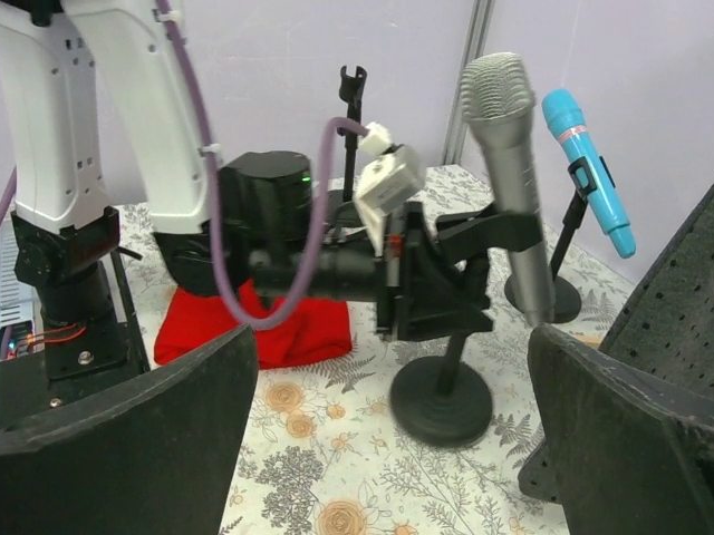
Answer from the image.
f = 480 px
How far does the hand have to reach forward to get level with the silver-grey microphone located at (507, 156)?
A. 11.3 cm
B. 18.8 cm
B

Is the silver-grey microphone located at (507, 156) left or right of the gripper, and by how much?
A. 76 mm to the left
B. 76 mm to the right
B

